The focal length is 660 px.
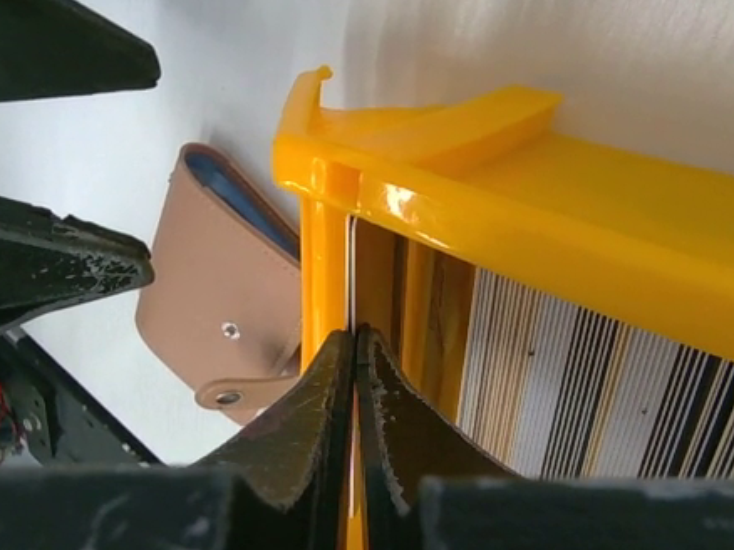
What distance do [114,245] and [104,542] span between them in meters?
0.136

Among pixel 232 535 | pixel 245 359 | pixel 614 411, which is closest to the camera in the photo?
pixel 232 535

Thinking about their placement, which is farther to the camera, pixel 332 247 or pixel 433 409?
pixel 332 247

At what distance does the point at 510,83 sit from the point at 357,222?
0.218 ft

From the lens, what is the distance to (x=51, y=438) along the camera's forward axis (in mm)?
479

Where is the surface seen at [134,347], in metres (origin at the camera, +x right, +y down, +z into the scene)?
(-0.125, 0.039, 0.356)

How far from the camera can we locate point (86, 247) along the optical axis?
15.3 centimetres

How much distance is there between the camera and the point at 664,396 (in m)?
0.161

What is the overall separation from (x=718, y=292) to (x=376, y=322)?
8.4cm

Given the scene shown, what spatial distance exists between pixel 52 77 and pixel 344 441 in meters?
0.177

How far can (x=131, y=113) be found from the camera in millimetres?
277

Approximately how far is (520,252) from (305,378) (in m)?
0.042

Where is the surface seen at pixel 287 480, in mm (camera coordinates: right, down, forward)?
(-8, 22, 71)

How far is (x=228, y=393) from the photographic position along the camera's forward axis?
0.241 m

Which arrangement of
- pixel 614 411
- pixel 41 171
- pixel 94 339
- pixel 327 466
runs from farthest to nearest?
pixel 94 339 → pixel 41 171 → pixel 614 411 → pixel 327 466

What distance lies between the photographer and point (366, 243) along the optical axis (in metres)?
0.137

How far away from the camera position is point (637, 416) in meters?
0.168

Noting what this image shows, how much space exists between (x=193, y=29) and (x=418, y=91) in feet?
0.322

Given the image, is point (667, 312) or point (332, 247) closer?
point (667, 312)

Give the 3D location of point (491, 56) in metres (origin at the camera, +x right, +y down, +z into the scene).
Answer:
(0.032, -0.056, 0.167)

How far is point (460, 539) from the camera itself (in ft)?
0.106

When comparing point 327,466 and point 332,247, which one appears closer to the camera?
point 327,466

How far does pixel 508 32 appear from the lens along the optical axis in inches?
6.39
